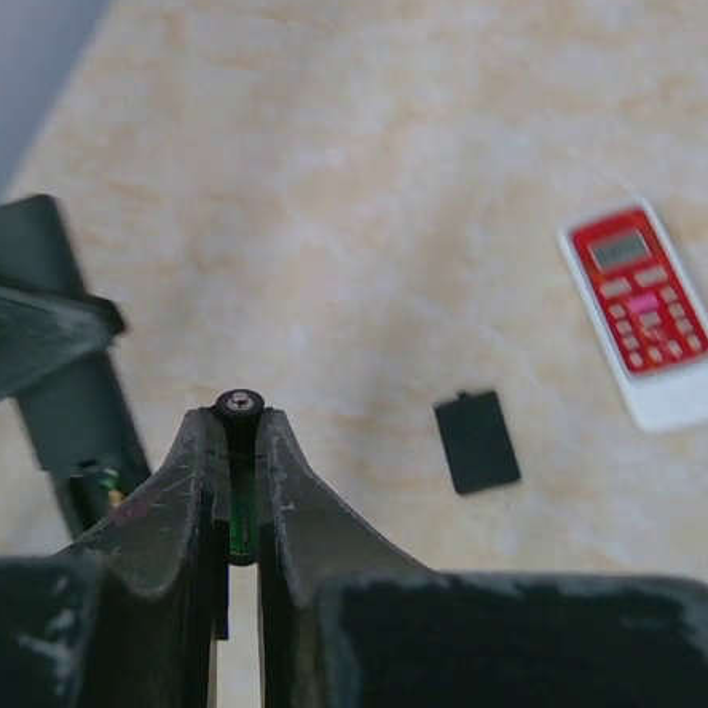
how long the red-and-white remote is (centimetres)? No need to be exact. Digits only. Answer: 13
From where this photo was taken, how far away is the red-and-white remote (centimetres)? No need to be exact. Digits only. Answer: 36
